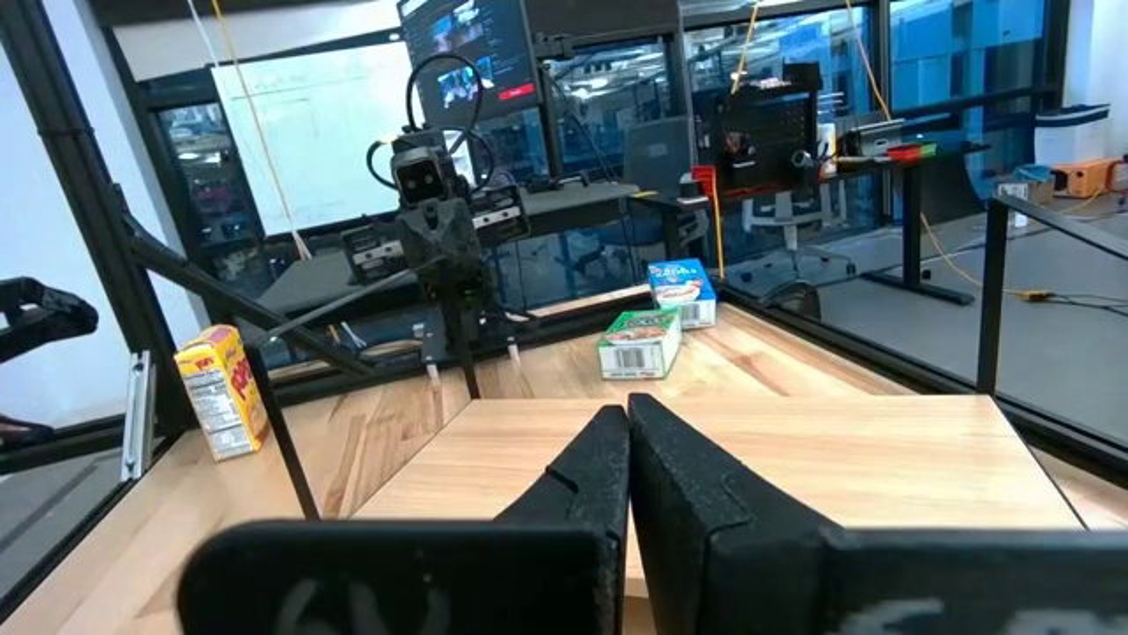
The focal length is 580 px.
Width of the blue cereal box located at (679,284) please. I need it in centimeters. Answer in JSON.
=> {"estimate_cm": 7.2}
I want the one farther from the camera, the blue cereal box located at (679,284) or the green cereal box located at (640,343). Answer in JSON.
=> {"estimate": "blue cereal box"}
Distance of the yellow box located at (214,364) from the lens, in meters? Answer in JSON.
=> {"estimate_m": 0.559}
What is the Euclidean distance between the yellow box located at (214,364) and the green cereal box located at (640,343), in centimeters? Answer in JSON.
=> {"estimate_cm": 42.6}
